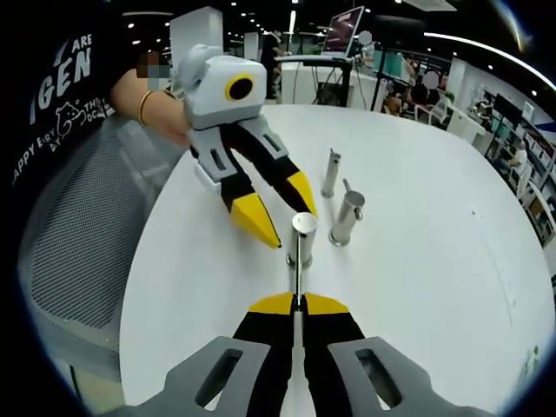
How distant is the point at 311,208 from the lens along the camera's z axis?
164 millimetres

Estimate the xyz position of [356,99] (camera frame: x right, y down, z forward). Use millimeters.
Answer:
(714, -1209, 1611)

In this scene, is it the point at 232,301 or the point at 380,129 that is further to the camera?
the point at 380,129

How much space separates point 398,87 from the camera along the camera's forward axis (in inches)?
70.68

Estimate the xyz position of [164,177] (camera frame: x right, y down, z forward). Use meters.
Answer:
(-0.244, -0.067, 0.293)

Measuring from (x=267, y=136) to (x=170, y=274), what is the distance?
7.22 inches

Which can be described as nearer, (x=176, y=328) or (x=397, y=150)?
(x=176, y=328)

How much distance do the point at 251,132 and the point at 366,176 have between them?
7.84 inches

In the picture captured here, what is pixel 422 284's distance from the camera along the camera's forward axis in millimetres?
160

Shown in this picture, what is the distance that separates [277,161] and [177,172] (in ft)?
0.737

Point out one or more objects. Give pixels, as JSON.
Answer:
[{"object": "cotter pin", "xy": [298, 264]}]

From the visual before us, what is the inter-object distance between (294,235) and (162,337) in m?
0.173

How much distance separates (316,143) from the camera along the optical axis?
344mm

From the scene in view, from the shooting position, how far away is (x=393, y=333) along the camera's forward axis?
130mm

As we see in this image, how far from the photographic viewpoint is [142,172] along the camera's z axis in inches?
9.66

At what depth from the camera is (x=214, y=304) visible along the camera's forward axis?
0.493 ft

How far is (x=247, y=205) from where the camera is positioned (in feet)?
0.443

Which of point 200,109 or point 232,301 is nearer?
point 200,109
